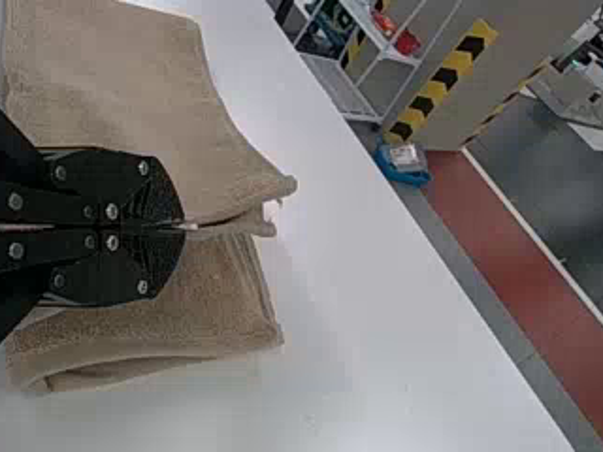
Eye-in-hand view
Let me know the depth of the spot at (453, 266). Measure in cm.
Roughly 201.9 centimeters.
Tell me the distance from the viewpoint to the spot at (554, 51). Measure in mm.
Somewhere near 2359 millimeters.
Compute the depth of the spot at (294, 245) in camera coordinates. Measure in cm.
Around 38.2 centimeters.
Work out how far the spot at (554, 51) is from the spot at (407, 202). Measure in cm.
roughly 132.9 centimeters
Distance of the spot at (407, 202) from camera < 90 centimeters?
No.
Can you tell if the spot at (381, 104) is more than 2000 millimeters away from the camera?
Yes.
